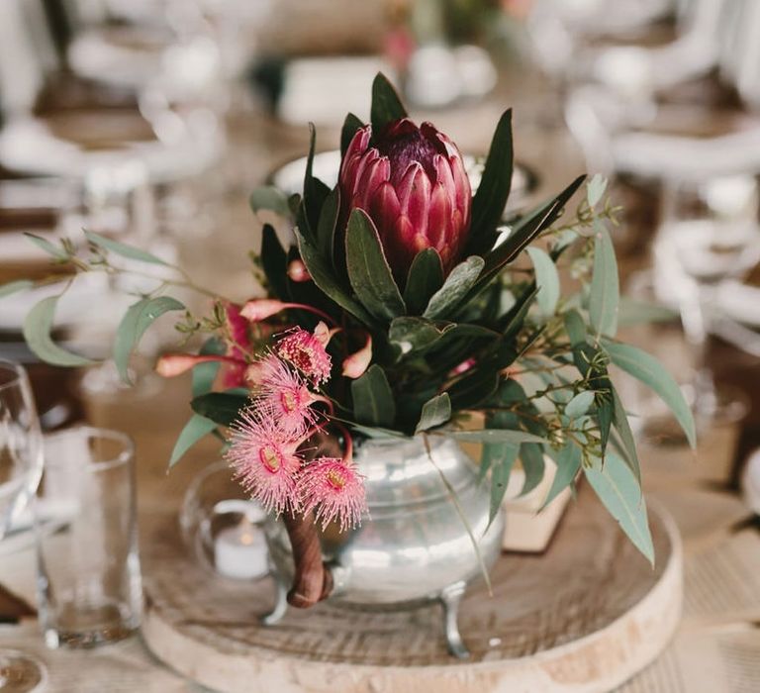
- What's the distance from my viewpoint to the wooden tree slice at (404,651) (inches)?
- 43.6 in
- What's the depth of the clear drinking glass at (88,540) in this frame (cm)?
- 121.3 cm
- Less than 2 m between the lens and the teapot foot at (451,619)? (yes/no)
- yes
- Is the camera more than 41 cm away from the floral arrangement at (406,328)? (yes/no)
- yes
